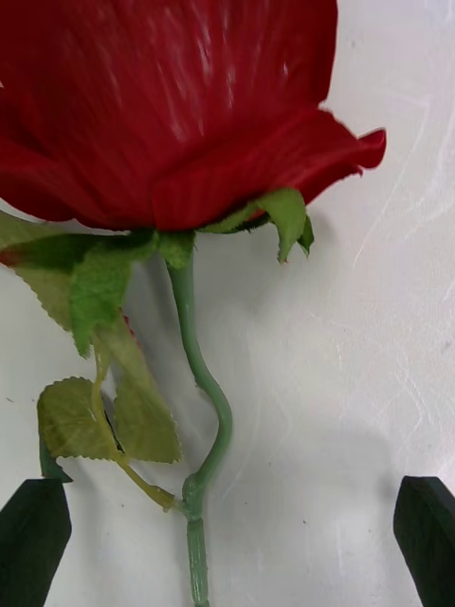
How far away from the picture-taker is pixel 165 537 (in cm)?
12.5

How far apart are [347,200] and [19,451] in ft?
0.46

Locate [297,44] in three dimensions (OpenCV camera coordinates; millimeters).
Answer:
(13, -45, 63)

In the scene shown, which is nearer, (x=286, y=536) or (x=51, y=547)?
(x=51, y=547)

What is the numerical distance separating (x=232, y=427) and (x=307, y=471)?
0.03 metres

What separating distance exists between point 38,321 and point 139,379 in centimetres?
6.6

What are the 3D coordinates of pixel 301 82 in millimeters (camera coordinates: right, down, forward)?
(14, -40, 67)

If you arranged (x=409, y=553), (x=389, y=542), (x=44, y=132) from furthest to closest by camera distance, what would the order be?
1. (x=389, y=542)
2. (x=409, y=553)
3. (x=44, y=132)

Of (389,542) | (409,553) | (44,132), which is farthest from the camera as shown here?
(389,542)

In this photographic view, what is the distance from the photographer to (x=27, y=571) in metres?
0.08

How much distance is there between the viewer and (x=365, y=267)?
105mm

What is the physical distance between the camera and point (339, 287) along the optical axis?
107 mm

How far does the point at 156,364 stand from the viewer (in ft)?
0.39

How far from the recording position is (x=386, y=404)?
107 millimetres

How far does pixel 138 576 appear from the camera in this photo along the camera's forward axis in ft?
0.42

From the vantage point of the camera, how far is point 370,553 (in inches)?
4.41

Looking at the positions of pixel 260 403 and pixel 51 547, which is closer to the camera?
pixel 51 547

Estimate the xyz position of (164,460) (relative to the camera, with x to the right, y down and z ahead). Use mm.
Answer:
(-15, 41, 99)

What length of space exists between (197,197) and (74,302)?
2.9 cm

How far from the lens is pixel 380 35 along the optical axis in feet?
0.33

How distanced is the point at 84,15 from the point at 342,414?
0.358 ft

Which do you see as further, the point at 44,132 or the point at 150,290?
the point at 150,290
